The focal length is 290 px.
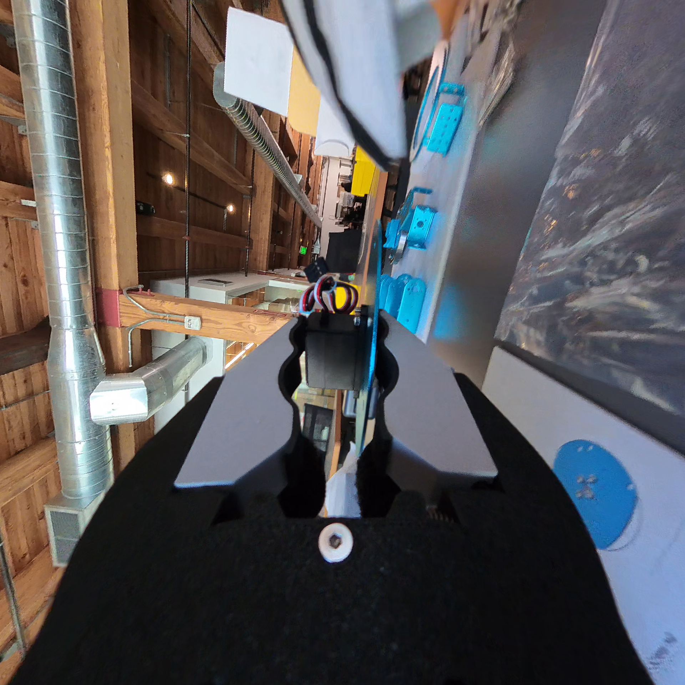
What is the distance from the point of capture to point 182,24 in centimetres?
341.9

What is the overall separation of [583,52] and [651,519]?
205 mm

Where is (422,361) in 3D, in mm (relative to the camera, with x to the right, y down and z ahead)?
(28, 7, 99)

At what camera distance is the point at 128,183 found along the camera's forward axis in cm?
250.9

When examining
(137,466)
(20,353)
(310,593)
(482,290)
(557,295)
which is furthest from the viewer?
(20,353)

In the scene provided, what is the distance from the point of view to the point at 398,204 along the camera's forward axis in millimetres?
1107

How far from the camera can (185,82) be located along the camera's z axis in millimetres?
4016

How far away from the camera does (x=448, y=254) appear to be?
0.28 metres

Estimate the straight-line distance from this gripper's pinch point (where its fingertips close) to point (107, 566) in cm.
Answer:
12.3

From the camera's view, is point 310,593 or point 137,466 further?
point 137,466

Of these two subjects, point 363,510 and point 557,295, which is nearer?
point 363,510

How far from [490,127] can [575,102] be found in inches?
4.19

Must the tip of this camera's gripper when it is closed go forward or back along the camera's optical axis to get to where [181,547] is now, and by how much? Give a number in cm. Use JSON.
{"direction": "back", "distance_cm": 10.3}

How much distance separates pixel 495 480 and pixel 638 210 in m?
0.12

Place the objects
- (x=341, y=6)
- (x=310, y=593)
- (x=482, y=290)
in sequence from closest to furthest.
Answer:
(x=310, y=593)
(x=341, y=6)
(x=482, y=290)

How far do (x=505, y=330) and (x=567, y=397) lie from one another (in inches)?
2.32

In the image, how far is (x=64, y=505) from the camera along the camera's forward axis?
2.48m

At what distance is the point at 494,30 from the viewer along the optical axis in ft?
0.79

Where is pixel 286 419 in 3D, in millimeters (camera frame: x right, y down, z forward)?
(-15, 21, 77)

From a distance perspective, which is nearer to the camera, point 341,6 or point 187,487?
point 187,487

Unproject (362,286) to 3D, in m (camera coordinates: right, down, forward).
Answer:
(0.077, -0.218, 1.116)

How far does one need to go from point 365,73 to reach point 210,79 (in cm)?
612.6

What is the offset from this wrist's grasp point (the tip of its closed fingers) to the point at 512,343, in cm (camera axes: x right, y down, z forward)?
(9.7, 1.5, 1.2)

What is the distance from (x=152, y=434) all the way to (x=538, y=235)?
18.413 ft

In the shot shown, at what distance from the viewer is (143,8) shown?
3165mm

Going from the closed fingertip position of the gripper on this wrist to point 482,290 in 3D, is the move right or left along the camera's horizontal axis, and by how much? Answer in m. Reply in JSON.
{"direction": "right", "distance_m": 0.100}

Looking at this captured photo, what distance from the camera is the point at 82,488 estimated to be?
8.318 ft
